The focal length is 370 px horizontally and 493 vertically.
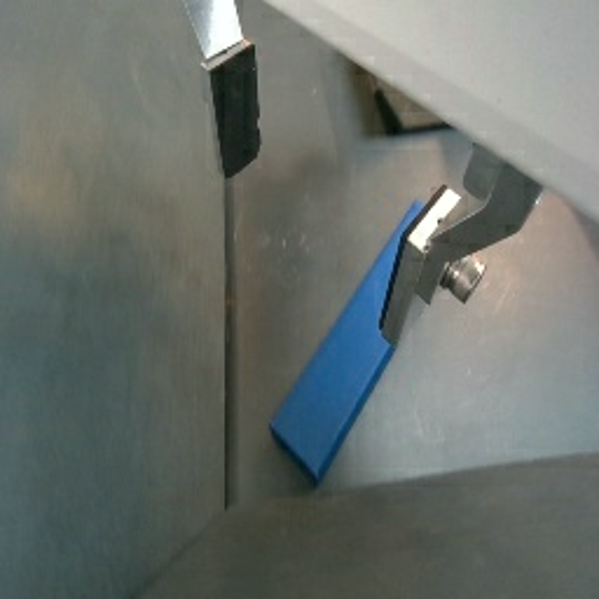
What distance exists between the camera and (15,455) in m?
0.131

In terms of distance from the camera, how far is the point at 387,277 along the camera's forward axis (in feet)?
0.730

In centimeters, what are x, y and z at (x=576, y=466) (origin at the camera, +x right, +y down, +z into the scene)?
(14.1, 6.3, 18.0)

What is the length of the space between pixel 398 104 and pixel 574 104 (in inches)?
10.91

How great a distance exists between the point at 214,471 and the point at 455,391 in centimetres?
14.0

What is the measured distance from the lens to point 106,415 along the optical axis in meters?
0.159

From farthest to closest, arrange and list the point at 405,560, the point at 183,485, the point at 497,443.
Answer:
1. the point at 497,443
2. the point at 183,485
3. the point at 405,560

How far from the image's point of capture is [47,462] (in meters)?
0.138

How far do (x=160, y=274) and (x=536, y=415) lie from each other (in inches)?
8.69

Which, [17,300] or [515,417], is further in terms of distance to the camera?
[515,417]

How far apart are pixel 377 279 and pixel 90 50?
210mm

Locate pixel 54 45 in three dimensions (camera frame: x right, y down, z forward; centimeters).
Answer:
(-13.8, -11.1, 21.1)

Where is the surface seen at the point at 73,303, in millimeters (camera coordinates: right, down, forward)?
(-100, 1, 165)

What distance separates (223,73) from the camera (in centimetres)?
15.2

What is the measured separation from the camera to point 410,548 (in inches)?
5.76

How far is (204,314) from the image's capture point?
0.711 ft

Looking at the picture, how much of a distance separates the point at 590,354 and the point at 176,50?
336 mm

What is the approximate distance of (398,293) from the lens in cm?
11.4

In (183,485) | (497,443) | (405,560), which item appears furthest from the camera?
(497,443)

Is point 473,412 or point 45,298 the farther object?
point 473,412

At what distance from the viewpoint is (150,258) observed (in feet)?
0.667

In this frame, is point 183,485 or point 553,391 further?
point 553,391
